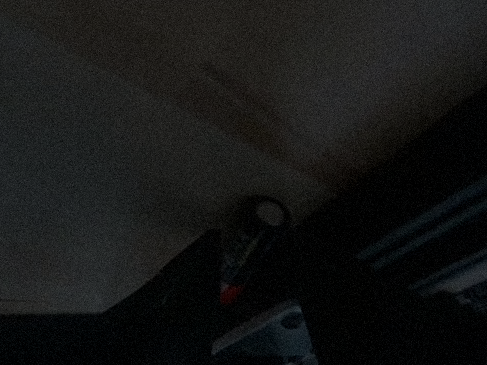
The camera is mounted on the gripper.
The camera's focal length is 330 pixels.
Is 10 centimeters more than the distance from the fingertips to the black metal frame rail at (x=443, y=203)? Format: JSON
{"result": true}

